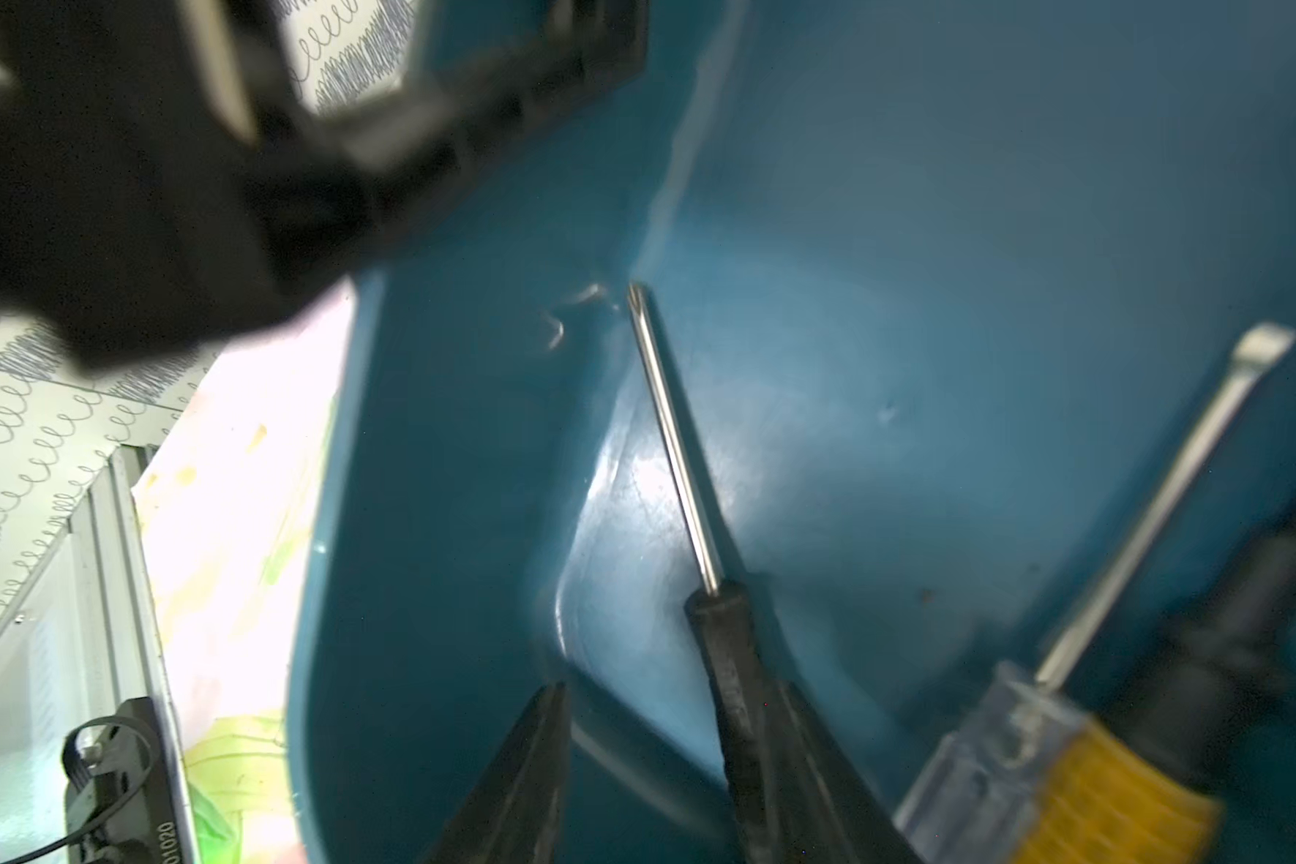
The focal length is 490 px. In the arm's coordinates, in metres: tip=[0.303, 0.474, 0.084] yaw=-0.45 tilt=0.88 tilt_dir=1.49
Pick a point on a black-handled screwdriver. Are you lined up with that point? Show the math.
Black-handled screwdriver: pixel (726, 668)
Spot straight below the gripper: (706, 694)
Error right in the image ≈ 0.005 m
Error up in the image ≈ 0.006 m
Image right, in the arm's axes = (cos(yaw), sin(yaw)) = (cos(-0.45), sin(-0.45)) = (0.900, -0.435)
Image up, in the arm's axes = (-sin(yaw), cos(yaw)) = (0.435, 0.900)
Move = error right · image right + error up · image up = 0.005 · (0.900, -0.435) + 0.006 · (0.435, 0.900) = (0.007, 0.003) m
Goal = tip + move = (0.303, 0.474) + (0.007, 0.003) = (0.310, 0.477) m
Distance to move = √(0.007² + 0.003²) = 0.008 m
Lined up (within 0.02 m)? 0.008 < 0.02, so yes
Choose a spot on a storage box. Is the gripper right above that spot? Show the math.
Storage box: pixel (1028, 191)
Spot straight below the gripper: (706, 694)
Error right in the image ≈ 0.078 m
Error up in the image ≈ 0.091 m
Image right, in the arm's axes = (cos(yaw), sin(yaw)) = (cos(-0.45), sin(-0.45)) = (0.900, -0.435)
Image up, in the arm's axes = (-sin(yaw), cos(yaw)) = (0.435, 0.900)
Move = error right · image right + error up · image up = 0.078 · (0.900, -0.435) + 0.091 · (0.435, 0.900) = (0.110, 0.048) m
Goal = tip + move = (0.303, 0.474) + (0.110, 0.048) = (0.413, 0.522) m
Distance to move = √(0.110² + 0.048²) = 0.120 m
Lined up (within 0.02 m)? 0.120 ≥ 0.02, so no
